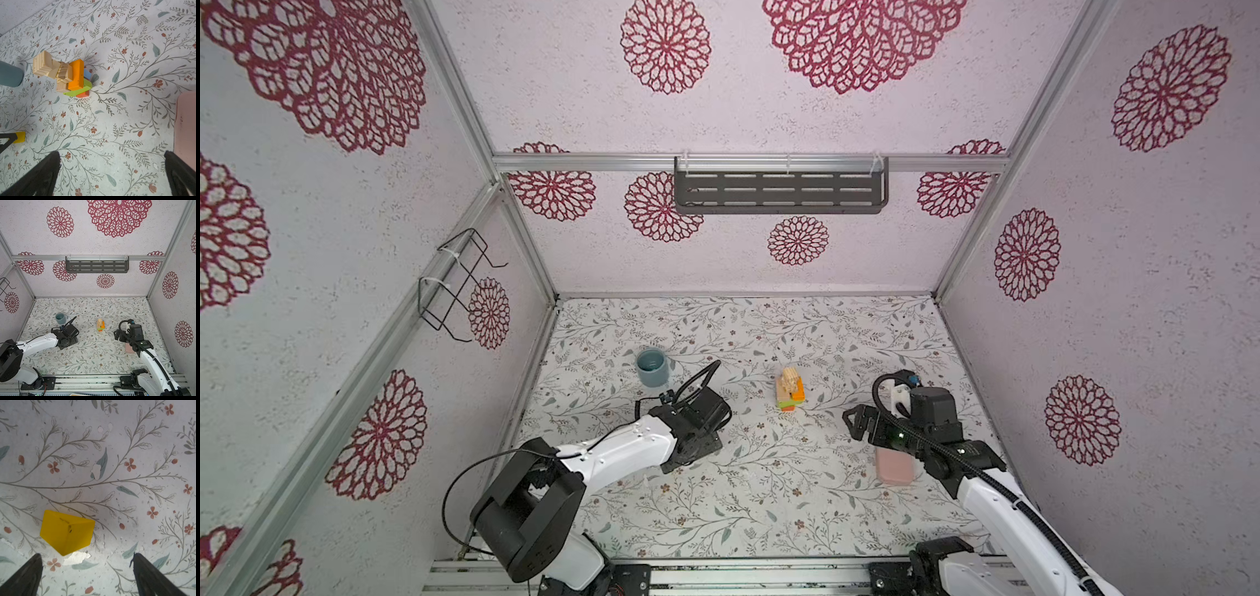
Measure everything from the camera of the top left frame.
Ignoring sideways offset, the tower at (65, 76) is ahead of the fingertips along the approach axis by 5.6 in.
The gripper's vertical error to the tower at (65, 76), expressed in its own frame, is 0.9 in up.
Measured left/right from the fingertips, the tower at (65, 76) sits 3.5 in left.
